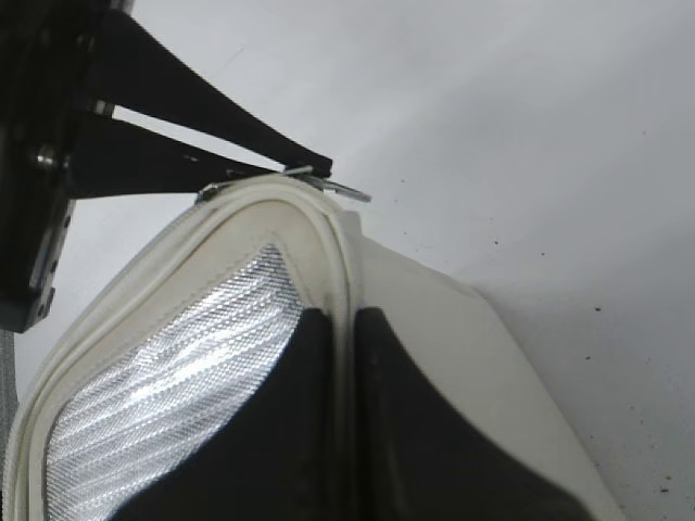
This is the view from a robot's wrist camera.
Prompt: what depth is pixel (298, 503) at
Response: 5.7 centimeters

Prompt: Checking: how far is pixel (546, 121) from my camera right now?
Response: 22.8 centimeters

Prompt: Is the separation between pixel (472, 17) and the camera under 50 centimeters? Write 1 for yes and 0 for no.
Response: 1

Prompt: How far does pixel (526, 99) lie from the point of view of this shot?
Response: 23.4 centimeters

Prompt: Which one's nearer, pixel (493, 156) or pixel (177, 23)?
Response: pixel (493, 156)

